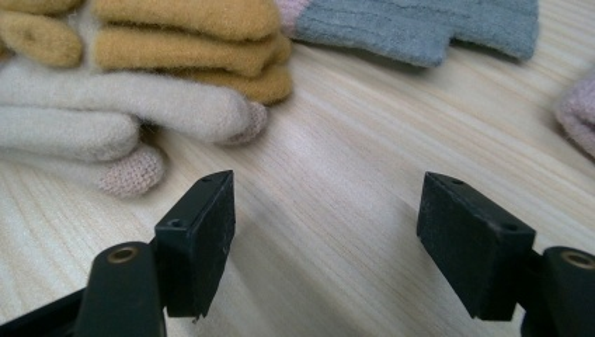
[INFO] pixel (475, 235) vs pixel (578, 68) farther: Pixel (578, 68).
[INFO] viewer distance to pixel (455, 122): 127 mm.
[INFO] farther of pixel (416, 245) and pixel (469, 117): Pixel (469, 117).
[INFO] nearest to cam (pixel (490, 54)|pixel (411, 159)): Pixel (411, 159).
[INFO] pixel (416, 245) / pixel (475, 235) distance: 40 mm.
